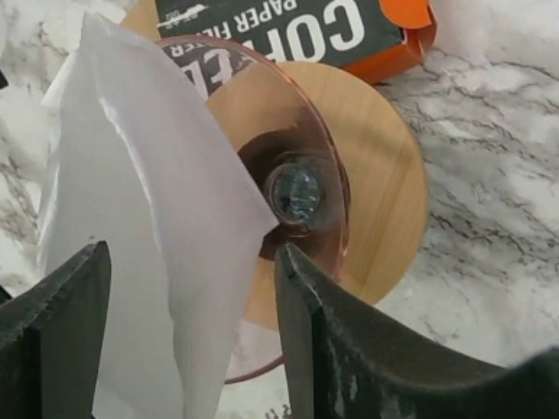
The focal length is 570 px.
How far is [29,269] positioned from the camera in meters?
0.467

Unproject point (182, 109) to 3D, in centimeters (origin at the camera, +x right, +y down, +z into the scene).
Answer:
(-2.8, -2.9, 16.3)

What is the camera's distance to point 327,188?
24.9 cm

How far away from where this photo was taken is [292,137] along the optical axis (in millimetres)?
250

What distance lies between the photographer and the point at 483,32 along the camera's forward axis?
32.0 centimetres

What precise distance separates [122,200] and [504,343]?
9.75 inches

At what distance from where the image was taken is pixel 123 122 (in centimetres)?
14.7

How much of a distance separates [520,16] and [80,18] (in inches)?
12.47

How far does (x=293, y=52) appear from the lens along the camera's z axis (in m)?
0.309

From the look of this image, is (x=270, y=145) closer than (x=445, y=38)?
Yes

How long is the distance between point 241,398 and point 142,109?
284mm

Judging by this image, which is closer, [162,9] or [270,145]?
[270,145]

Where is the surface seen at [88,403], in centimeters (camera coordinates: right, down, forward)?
(-4.3, 4.4, 12.6)

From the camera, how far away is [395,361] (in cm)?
7.5

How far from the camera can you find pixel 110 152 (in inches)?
5.93

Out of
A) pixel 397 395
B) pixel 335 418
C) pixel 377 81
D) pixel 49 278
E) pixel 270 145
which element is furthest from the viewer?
pixel 377 81

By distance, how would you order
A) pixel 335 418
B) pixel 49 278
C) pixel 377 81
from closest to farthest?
1. pixel 335 418
2. pixel 49 278
3. pixel 377 81

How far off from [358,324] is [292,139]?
16.5cm

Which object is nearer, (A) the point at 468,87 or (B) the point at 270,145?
(B) the point at 270,145

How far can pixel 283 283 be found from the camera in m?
0.136

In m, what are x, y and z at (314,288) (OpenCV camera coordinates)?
(0.006, 0.015, 0.110)

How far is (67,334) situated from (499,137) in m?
0.273

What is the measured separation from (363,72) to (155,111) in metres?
0.177
